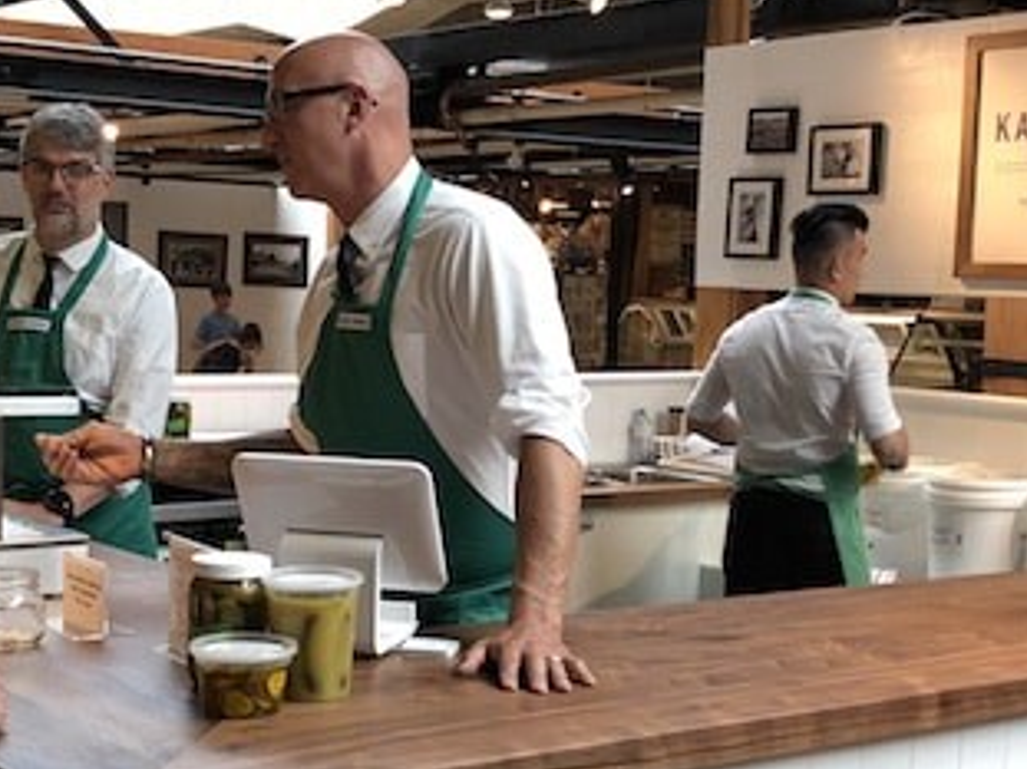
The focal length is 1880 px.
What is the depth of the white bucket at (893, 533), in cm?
578.1
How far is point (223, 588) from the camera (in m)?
2.162
